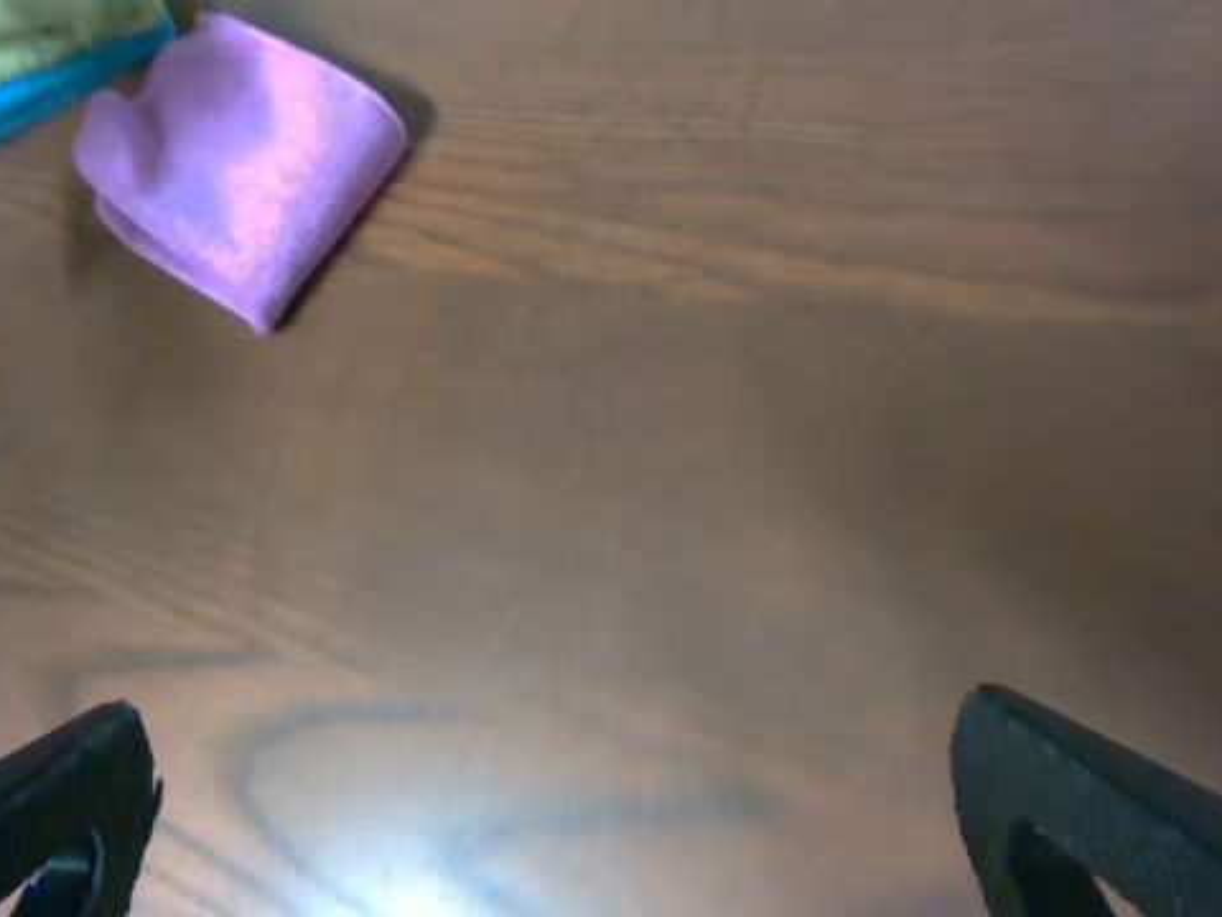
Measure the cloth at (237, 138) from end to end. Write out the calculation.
Real size ≈ 13.0 cm
Opposite edges: (148, 259), (303, 51)
Apparent size = √((303 − 148)² + (259 − 51)²) = 259 px
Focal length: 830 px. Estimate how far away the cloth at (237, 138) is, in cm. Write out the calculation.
Distance from the camera = focal length × real size ÷ apparent size = 830 × 13.0 ÷ 259 = 41.7 cm
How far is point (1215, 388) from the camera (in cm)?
27.0
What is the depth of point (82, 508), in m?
0.382
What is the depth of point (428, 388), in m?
0.354
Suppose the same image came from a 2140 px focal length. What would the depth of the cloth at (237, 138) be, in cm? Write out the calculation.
Distance from the camera = focal length × real size ÷ apparent size = 2140 × 13.0 ÷ 259 = 107.4 cm
